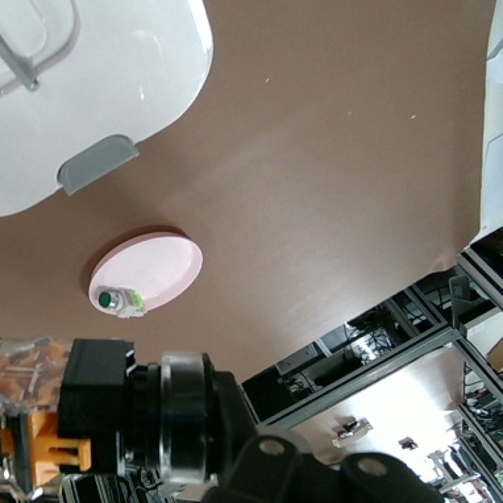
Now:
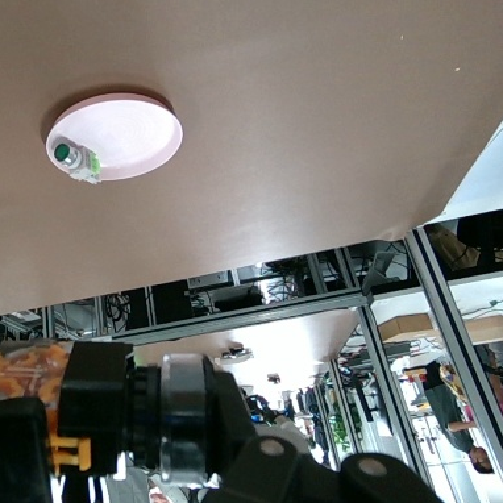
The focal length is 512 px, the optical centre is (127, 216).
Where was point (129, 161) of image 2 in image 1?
[165, 286]
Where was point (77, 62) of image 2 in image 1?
[92, 227]
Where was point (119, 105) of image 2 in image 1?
[138, 247]
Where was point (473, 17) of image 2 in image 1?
[401, 77]
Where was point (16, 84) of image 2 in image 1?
[50, 260]
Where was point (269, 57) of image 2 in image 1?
[246, 167]
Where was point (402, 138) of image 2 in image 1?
[400, 183]
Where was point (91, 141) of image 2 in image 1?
[127, 281]
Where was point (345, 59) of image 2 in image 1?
[311, 145]
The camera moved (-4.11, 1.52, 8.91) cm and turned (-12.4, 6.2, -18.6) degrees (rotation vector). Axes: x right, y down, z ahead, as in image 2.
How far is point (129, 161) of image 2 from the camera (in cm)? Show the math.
Same point in image 1: (165, 286)
Lens distortion: small
With the camera's turn undone = (165, 286) rotated by (12.4, -6.2, 18.6) degrees = (104, 176)
Disparity in x = 104 - 129 = -25 px
Pixels from centre = 104 - 127 = -23 px
Depth = (focal length × move right - pixels from centre × move ahead) / disparity = (512 × (-4.11) - (-23) × 8.91) / (-25) = (-2104.32 - (-204.93)) / (-25) = -1899.39 / (-25) = 76.0 cm
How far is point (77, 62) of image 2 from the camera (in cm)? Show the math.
Same point in image 1: (92, 227)
Lens distortion: small
With the camera's turn undone = (92, 227) rotated by (12.4, -6.2, 18.6) degrees = (52, 95)
Disparity in y = 95 - 62 = 33 px
Pixels from centre = 95 - 216 = -121 px
Depth = (focal length × move down - pixels from centre × move ahead) / disparity = (512 × 1.52 - (-121) × 8.91) / 33 = (778.24 - (-1078.11)) / 33 = 1856.35 / 33 = 56.3 cm
